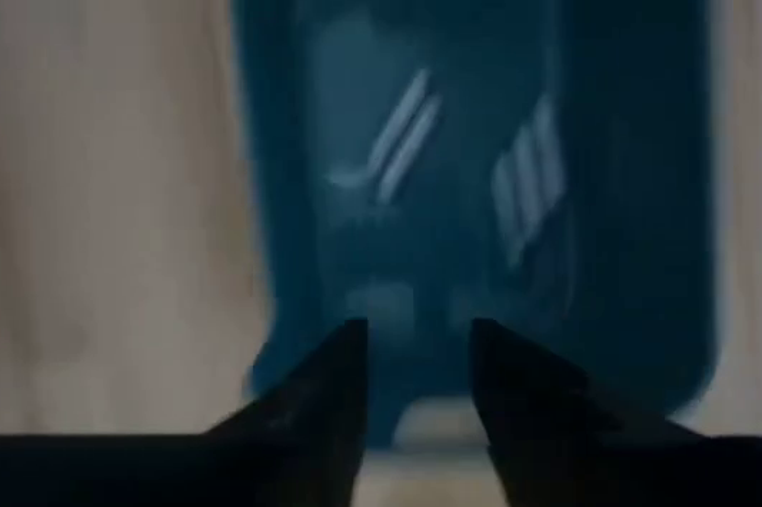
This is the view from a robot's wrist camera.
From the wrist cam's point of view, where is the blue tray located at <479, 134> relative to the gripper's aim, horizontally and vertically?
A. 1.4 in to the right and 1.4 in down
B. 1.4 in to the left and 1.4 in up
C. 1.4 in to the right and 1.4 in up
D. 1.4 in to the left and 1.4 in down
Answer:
C. 1.4 in to the right and 1.4 in up
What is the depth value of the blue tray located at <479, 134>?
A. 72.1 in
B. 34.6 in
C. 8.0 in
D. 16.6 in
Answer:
C. 8.0 in
